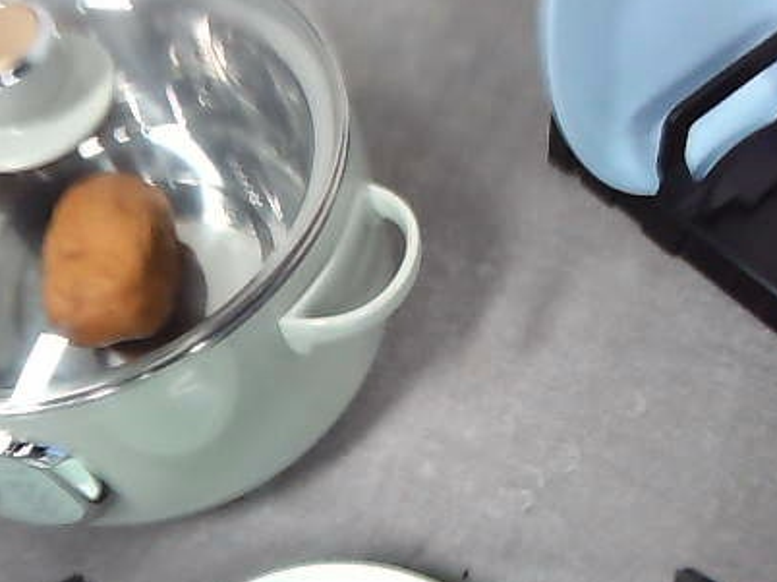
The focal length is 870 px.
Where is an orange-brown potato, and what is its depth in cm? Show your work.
Position in the image: (111, 263)
Opposite edges: (111, 174), (111, 343)
Apparent size = 343 - 174 = 169 px
True size ≈ 8.0 cm
Distance from the camera = focal length * true size / apparent size = 870 * 8.0 / 169 = 41.2 cm
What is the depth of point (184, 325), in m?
0.41
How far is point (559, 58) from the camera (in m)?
0.38
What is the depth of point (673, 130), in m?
0.41
